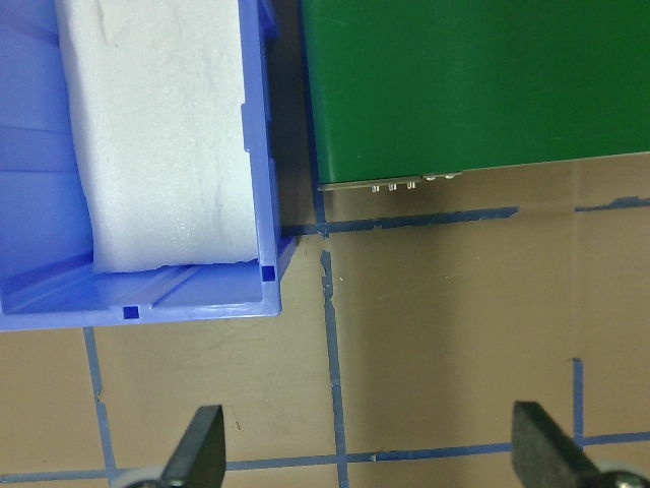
From the surface at <68, 275>, how far is the surface at <441, 193>? Answer: 33.3 cm
Nearer to camera: the surface at <581, 139>, or the surface at <441, 193>? Answer: the surface at <581, 139>
what depth is the surface at <113, 362> at Answer: 47.0 cm
The surface at <374, 264> — depth? Answer: 45.0 cm
Say the depth of the surface at <68, 275>. Answer: 39.3 cm
